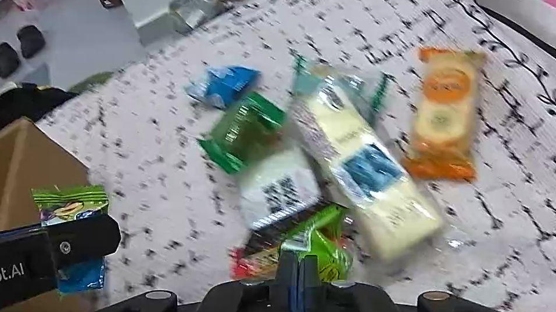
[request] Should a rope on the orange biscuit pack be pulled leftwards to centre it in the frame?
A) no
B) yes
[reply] B) yes
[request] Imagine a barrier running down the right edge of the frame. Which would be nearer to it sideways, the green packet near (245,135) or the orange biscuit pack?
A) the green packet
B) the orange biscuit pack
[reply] B) the orange biscuit pack
